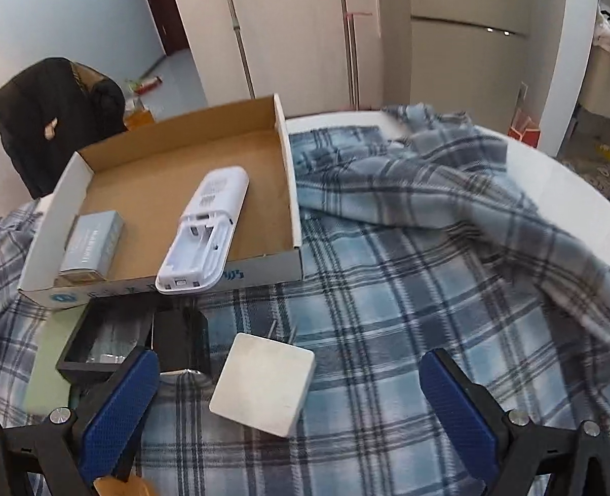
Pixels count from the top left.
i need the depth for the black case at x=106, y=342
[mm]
188 mm
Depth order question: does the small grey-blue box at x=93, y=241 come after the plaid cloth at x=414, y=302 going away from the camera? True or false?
true
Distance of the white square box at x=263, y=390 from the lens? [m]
0.144 m
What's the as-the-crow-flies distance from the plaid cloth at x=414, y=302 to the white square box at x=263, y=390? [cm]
10.9 cm
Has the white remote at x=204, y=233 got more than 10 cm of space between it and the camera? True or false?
true
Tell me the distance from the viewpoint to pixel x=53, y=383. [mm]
157 mm
